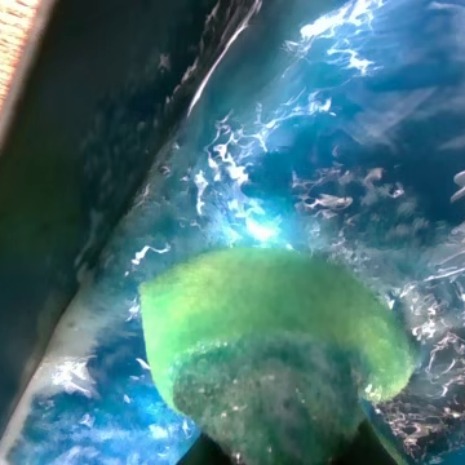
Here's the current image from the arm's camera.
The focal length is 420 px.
TCP correction for the green sponge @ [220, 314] (cm): 1 left, then 2 up
